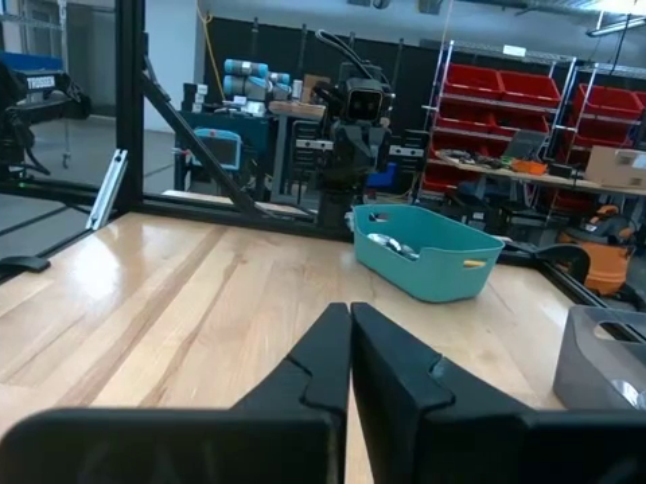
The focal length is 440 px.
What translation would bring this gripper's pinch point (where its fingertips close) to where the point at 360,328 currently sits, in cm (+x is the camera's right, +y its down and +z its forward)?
(0.1, -0.1, -1.9)

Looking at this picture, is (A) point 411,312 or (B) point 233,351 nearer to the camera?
(B) point 233,351

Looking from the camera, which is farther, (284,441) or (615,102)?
(615,102)

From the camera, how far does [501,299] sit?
62.0 cm

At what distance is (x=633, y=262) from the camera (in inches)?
147.00

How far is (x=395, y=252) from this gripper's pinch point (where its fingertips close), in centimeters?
54.0

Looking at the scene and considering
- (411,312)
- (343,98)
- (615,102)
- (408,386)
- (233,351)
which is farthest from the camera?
(615,102)

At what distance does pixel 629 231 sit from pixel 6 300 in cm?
347.1

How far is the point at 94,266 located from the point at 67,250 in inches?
2.69

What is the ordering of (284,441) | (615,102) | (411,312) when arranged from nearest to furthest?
(284,441) < (411,312) < (615,102)

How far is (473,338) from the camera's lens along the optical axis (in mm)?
498

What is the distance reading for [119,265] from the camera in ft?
1.778

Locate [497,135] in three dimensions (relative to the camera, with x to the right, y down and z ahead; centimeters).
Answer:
(153.2, -94.3, 390.1)

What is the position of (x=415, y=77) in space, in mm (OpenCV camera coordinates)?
(857, -1541, 4113)

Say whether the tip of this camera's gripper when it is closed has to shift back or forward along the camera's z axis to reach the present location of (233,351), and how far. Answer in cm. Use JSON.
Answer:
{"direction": "forward", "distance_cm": 29.7}

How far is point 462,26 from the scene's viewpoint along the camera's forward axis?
169.70 inches

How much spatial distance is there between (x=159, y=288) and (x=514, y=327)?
430 mm

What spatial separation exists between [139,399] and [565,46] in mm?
5148

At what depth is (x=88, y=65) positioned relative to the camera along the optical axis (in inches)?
160.19

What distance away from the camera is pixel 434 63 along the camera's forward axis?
408.5cm

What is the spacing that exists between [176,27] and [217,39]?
1.773ft

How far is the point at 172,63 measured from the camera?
4.144 meters

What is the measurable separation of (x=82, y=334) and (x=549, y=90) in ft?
14.531

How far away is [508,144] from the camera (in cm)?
391.1

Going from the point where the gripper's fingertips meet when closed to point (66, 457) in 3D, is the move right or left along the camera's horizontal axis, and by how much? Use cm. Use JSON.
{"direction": "left", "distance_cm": 2.7}

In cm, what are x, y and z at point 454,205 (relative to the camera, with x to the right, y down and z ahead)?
(96.5, -27.3, 326.4)
